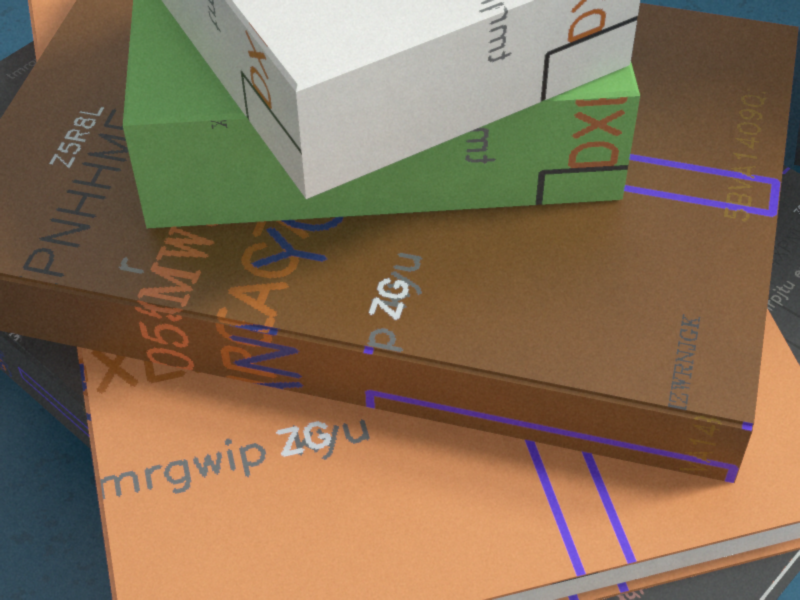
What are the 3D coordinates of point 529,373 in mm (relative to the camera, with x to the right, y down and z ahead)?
(25, 14, 265)

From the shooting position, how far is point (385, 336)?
271 millimetres

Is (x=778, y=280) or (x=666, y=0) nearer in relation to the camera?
(x=778, y=280)

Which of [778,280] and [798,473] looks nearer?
[798,473]

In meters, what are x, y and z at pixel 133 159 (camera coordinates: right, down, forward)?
(-0.054, -0.028, 0.274)

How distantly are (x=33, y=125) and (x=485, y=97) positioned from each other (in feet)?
0.375

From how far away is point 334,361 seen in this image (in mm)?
275

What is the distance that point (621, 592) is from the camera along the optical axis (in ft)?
0.889

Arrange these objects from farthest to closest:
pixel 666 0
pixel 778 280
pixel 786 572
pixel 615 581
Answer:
1. pixel 666 0
2. pixel 778 280
3. pixel 786 572
4. pixel 615 581

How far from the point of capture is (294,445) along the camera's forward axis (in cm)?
27.9

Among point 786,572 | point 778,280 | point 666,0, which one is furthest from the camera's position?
point 666,0

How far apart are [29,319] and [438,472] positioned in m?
0.095

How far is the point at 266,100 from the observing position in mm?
248

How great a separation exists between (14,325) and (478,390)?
10.4 centimetres

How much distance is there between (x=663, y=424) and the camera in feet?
0.863

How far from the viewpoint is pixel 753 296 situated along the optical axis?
277 mm

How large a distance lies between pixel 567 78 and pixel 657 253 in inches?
1.73

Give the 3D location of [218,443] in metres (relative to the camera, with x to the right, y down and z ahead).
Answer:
(-0.038, 0.030, 0.280)

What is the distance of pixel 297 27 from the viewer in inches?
9.44

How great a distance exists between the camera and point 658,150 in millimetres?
304

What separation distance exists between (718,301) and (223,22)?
0.114 m

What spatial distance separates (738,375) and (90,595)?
0.147 meters
